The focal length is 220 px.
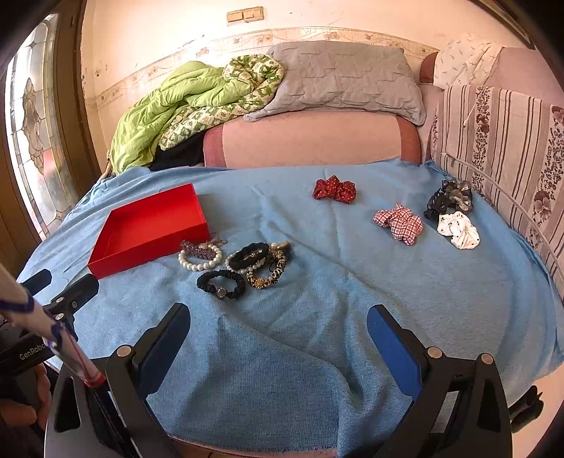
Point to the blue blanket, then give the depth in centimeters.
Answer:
(317, 335), 19.8 centimeters

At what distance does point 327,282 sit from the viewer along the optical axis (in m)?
0.26

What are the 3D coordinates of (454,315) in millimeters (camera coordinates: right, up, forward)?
(210, -87, 183)

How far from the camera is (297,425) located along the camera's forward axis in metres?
0.13

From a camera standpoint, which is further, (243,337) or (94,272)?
(94,272)

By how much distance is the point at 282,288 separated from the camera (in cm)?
25.6

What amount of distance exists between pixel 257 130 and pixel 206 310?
25.13 inches

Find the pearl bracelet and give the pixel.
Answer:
(200, 260)

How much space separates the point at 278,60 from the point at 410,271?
0.80 meters

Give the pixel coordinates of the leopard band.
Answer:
[272,279]

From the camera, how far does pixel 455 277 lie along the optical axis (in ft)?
0.74

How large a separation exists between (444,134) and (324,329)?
28.66 inches

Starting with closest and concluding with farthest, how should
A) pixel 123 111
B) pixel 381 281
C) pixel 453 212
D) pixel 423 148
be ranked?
1. pixel 381 281
2. pixel 453 212
3. pixel 423 148
4. pixel 123 111

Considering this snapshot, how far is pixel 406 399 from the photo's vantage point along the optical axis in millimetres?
119

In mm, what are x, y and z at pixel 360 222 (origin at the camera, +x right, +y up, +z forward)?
(146, 37, 365)

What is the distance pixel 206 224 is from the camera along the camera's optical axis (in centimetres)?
34.0

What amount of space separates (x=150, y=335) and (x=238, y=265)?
21.1cm

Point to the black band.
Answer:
(221, 284)

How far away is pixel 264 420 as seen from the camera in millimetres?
134

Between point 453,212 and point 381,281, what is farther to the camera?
point 453,212

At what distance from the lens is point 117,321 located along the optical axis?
215 mm
